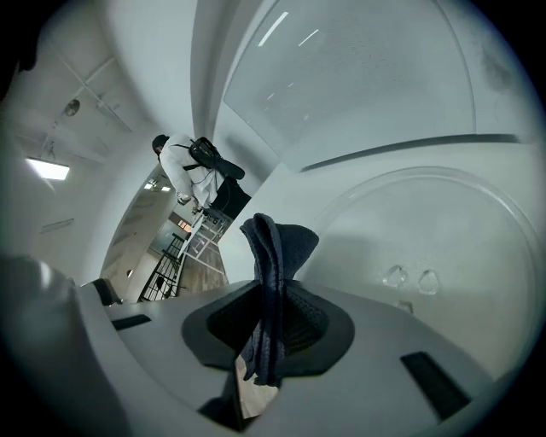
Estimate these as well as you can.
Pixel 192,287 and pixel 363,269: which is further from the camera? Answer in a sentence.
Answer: Looking at pixel 192,287 and pixel 363,269, the one further back is pixel 192,287.
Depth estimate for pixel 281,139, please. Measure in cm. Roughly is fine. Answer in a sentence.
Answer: Pixel 281,139 sits 25 cm from the camera.
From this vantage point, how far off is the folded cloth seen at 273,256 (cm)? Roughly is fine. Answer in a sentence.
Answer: The depth of the folded cloth seen at 273,256 is 9 cm.
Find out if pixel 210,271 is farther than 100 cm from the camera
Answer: Yes.
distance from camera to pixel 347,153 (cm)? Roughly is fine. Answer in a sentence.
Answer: The image puts pixel 347,153 at a depth of 19 cm.
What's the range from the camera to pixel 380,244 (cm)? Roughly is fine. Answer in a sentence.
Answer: The z-distance from the camera to pixel 380,244 is 10 cm.
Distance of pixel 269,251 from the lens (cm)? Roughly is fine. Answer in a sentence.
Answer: From where the picture was taken, pixel 269,251 is about 9 cm away.
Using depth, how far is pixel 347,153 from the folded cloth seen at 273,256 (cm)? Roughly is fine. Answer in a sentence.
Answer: Measured in 3D, the distance from pixel 347,153 to the folded cloth seen at 273,256 is 22 cm.
